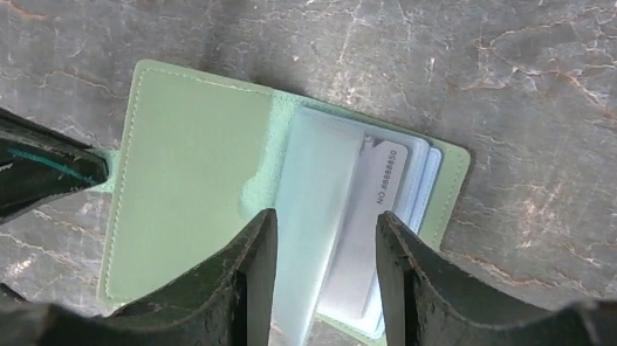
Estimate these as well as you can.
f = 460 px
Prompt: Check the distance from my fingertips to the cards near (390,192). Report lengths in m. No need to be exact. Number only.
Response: 0.07

